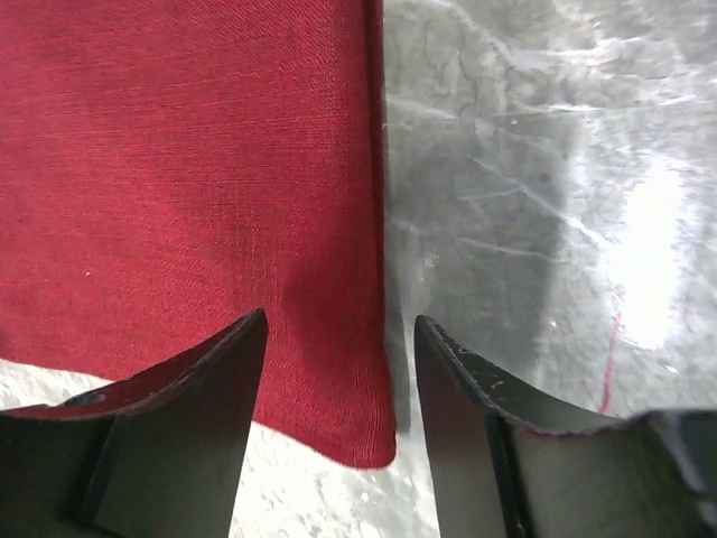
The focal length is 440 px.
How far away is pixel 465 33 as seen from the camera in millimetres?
124

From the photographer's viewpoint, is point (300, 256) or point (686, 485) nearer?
point (686, 485)

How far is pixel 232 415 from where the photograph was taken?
0.111 m

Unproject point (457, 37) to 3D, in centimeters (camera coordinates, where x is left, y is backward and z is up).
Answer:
(-2.9, -12.5, 6.7)

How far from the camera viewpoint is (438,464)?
0.102m

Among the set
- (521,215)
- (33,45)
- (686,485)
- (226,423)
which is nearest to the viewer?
(686,485)

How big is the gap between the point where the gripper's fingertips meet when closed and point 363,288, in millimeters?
15

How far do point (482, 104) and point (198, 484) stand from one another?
0.122 meters

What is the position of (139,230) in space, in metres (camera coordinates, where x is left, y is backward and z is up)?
(0.094, -0.188, 0.018)

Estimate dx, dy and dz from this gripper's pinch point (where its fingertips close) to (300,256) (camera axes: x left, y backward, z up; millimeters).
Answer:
(14, -8, 23)

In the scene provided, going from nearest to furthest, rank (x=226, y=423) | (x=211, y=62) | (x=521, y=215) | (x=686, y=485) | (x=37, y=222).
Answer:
(x=686, y=485) → (x=226, y=423) → (x=521, y=215) → (x=211, y=62) → (x=37, y=222)

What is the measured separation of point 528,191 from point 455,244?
0.027m

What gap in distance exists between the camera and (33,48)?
0.595ft

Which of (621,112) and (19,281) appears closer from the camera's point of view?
(621,112)

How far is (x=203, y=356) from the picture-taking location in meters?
0.101

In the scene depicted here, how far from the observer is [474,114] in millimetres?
129

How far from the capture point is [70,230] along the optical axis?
0.207m

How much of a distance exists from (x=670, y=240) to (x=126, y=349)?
225mm

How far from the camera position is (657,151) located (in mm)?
115

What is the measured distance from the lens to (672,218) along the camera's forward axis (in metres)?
0.117

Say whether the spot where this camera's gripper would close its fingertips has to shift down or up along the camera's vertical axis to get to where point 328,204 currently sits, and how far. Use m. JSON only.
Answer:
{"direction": "up", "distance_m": 0.040}

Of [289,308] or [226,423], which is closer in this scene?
[226,423]

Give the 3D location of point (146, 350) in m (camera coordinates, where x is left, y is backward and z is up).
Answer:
(0.100, -0.207, -0.037)

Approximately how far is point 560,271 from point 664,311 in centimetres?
3.0

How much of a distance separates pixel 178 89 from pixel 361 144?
0.076m

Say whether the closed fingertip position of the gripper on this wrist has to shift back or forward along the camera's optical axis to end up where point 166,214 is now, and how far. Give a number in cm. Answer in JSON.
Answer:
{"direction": "forward", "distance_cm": 3.0}

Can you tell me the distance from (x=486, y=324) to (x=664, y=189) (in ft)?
0.206
